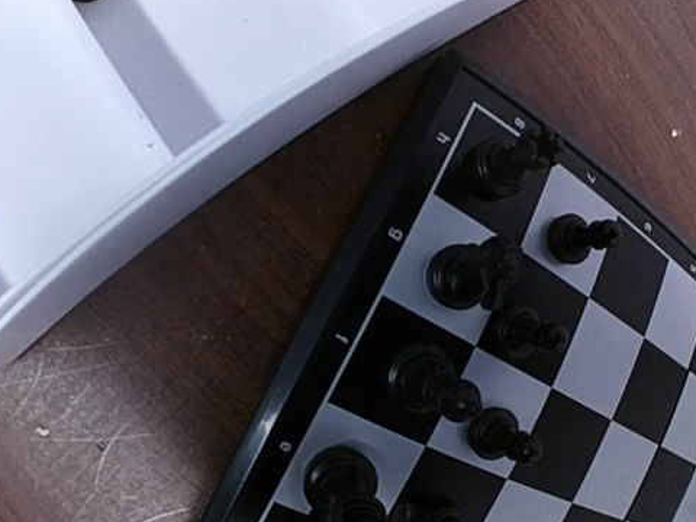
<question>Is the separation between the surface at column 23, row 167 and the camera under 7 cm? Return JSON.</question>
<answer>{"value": false}</answer>
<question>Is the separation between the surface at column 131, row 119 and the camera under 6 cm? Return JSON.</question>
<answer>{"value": false}</answer>
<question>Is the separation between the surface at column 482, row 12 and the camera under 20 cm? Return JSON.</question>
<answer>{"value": true}</answer>
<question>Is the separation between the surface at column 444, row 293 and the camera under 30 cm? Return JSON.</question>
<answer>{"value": true}</answer>
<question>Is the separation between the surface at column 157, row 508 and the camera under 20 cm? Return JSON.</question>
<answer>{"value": true}</answer>
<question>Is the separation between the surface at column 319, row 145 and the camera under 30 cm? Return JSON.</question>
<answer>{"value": true}</answer>
